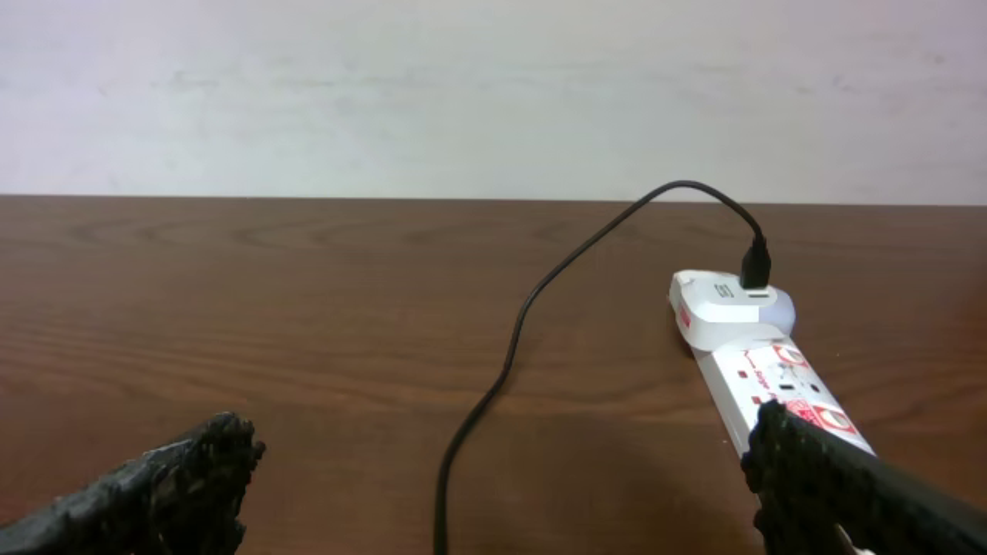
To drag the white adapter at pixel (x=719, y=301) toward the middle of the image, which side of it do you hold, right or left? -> Left
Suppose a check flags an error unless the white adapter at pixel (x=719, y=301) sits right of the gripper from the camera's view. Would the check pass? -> Yes
